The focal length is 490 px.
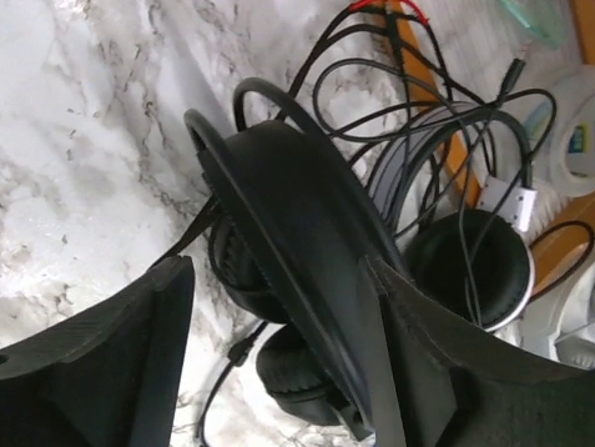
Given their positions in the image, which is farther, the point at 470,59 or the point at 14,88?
the point at 470,59

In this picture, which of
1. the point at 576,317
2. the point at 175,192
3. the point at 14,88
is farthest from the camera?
the point at 576,317

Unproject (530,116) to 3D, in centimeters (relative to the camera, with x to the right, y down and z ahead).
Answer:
(19.2, -8.8, 39.8)

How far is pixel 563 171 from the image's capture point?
0.403m

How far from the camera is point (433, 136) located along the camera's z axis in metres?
0.318

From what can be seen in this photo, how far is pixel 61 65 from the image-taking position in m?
0.262

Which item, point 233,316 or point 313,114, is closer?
point 313,114

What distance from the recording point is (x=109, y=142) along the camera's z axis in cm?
29.0

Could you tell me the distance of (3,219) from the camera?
0.280 metres

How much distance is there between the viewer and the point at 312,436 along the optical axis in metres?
0.488

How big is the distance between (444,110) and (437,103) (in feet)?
0.110

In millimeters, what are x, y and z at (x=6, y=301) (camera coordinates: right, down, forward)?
(-179, 48, 300)

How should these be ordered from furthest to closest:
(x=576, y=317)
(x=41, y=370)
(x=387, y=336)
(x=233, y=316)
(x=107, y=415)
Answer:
(x=576, y=317) > (x=233, y=316) > (x=387, y=336) > (x=107, y=415) > (x=41, y=370)

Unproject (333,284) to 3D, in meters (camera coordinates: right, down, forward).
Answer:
(0.014, 0.023, 0.192)

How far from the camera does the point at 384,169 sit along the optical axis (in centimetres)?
32.3

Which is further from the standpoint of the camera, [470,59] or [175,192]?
[470,59]

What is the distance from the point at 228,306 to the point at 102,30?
0.696 ft

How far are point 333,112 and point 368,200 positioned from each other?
0.531ft

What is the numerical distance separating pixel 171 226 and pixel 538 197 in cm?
37.5

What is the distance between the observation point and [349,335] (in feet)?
0.632

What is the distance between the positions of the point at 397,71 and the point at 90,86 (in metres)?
0.206

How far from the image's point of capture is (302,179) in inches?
7.89

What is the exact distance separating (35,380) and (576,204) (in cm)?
57.3
